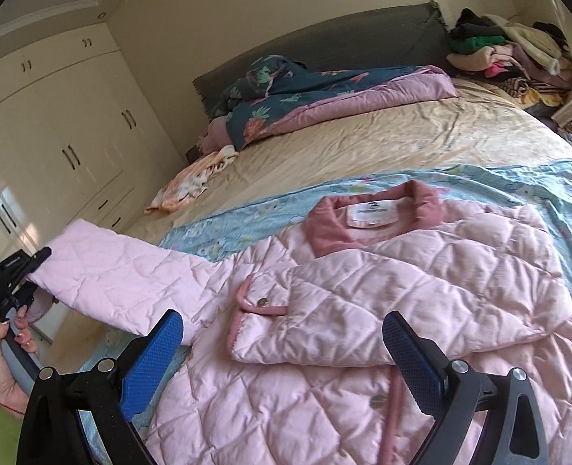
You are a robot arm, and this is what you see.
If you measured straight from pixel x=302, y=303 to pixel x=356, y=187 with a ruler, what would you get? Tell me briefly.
13.2 inches
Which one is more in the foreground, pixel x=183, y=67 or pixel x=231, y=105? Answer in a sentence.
Pixel x=231, y=105 is nearer the lens.
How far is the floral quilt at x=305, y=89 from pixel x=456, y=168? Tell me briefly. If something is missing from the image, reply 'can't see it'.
Around 40.8 inches.
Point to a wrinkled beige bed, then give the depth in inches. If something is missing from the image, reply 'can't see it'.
x=365, y=141, 29.1 inches
